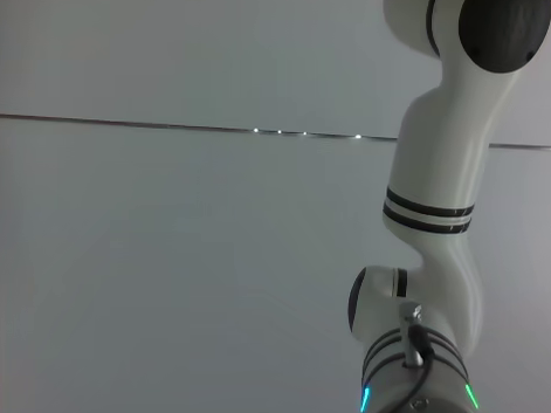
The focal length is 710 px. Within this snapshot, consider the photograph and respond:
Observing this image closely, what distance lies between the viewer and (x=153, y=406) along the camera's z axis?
85.2 centimetres

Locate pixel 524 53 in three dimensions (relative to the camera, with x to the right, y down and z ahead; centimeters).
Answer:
(15.3, -9.5, 44.0)

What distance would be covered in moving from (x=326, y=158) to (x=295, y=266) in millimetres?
133

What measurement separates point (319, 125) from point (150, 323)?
0.301 m

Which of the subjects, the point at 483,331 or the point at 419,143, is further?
the point at 483,331

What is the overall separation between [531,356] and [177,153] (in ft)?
1.698

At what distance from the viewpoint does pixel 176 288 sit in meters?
0.819

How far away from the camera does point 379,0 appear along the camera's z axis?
0.767 m

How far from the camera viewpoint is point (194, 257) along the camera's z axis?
0.814 m

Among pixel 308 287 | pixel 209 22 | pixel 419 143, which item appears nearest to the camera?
pixel 419 143

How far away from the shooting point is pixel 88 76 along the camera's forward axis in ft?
2.438

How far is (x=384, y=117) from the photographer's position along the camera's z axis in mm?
808

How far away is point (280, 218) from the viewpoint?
32.20 inches

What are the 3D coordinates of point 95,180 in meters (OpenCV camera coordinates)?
(-0.197, -0.028, 0.774)

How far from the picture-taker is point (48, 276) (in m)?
0.793

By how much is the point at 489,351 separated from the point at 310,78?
1.364 feet

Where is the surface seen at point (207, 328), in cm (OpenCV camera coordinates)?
(-8.0, 14.4, 83.8)

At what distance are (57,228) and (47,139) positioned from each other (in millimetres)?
99

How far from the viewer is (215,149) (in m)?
0.787

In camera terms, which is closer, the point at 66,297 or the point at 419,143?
the point at 419,143

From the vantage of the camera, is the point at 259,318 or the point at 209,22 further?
the point at 259,318

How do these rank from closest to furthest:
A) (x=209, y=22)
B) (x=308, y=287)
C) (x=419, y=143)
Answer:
1. (x=419, y=143)
2. (x=209, y=22)
3. (x=308, y=287)

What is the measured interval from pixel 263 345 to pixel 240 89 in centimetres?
30.8
